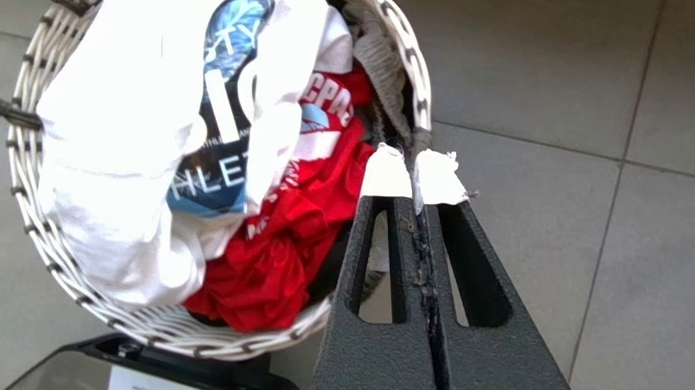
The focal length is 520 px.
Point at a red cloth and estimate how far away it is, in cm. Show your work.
Pixel: (254, 296)
Edges: (231, 326), (369, 83)
Span in the image = √((369 - 231)² + (326 - 83)²) = 279 px
True span ≈ 22.6 cm
Depth = focal length · true span / span in the image = 520 · 22.6 / 279 = 42.1 cm
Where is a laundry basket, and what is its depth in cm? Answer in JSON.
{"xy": [161, 326], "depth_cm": 44.2}
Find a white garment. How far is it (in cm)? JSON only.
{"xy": [123, 124], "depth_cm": 28.1}
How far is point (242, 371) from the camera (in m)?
0.552
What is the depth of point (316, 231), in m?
0.383
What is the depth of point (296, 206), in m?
0.382
